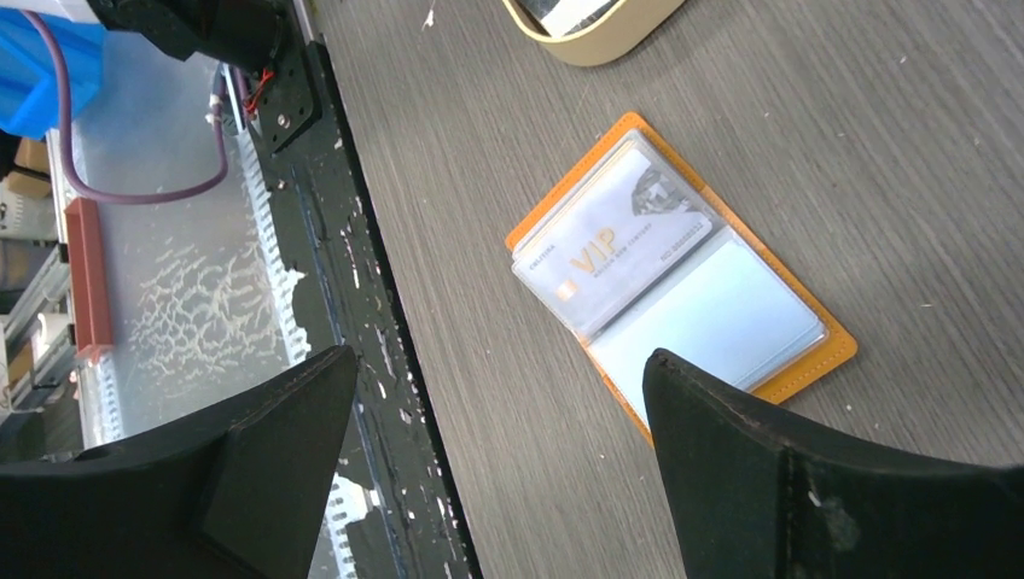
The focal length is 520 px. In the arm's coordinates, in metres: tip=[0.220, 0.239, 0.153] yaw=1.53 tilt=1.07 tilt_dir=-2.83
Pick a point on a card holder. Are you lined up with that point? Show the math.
Card holder: at (641, 259)
Spot straight below the gripper: (647, 353)
Offset right in the picture ≈ 0.004 m
Offset up in the picture ≈ 0.046 m
Picture right, in the arm's axes = (cos(yaw), sin(yaw)) = (cos(1.53), sin(1.53)) = (0.041, 0.999)
Picture up, in the arm's axes = (-sin(yaw), cos(yaw)) = (-0.999, 0.041)
Move = offset right × picture right + offset up × picture up = 0.004 × (0.041, 0.999) + 0.046 × (-0.999, 0.041) = (-0.046, 0.006) m
Goal = tip + move = (0.220, 0.239) + (-0.046, 0.006) = (0.174, 0.245) m
Distance to move = √((-0.046)² + 0.006²) = 0.046 m
Lined up (within 0.02 m)? 0.046 ≥ 0.02, so no
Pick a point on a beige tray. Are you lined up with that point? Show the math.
Beige tray: at (592, 47)
Spot straight below the gripper: (647, 353)
Offset right in the picture ≈ -0.013 m
Offset up in the picture ≈ 0.155 m
Picture right, in the arm's axes = (cos(yaw), sin(yaw)) = (cos(1.53), sin(1.53)) = (0.041, 0.999)
Picture up, in the arm's axes = (-sin(yaw), cos(yaw)) = (-0.999, 0.041)
Move = offset right × picture right + offset up × picture up = -0.013 × (0.041, 0.999) + 0.155 × (-0.999, 0.041) = (-0.155, -0.007) m
Goal = tip + move = (0.220, 0.239) + (-0.155, -0.007) = (0.065, 0.232) m
Distance to move = √((-0.155)² + (-0.007)²) = 0.155 m
Lined up (within 0.02 m)? 0.155 ≥ 0.02, so no
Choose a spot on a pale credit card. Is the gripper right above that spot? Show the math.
Pale credit card: at (620, 234)
Spot straight below the gripper: (647, 353)
Offset right in the picture ≈ -0.004 m
Offset up in the picture ≈ 0.059 m
Picture right, in the arm's axes = (cos(yaw), sin(yaw)) = (cos(1.53), sin(1.53)) = (0.041, 0.999)
Picture up, in the arm's axes = (-sin(yaw), cos(yaw)) = (-0.999, 0.041)
Move = offset right × picture right + offset up × picture up = -0.004 × (0.041, 0.999) + 0.059 × (-0.999, 0.041) = (-0.059, -0.002) m
Goal = tip + move = (0.220, 0.239) + (-0.059, -0.002) = (0.161, 0.237) m
Distance to move = √((-0.059)² + (-0.002)²) = 0.059 m
Lined up (within 0.02 m)? 0.059 ≥ 0.02, so no
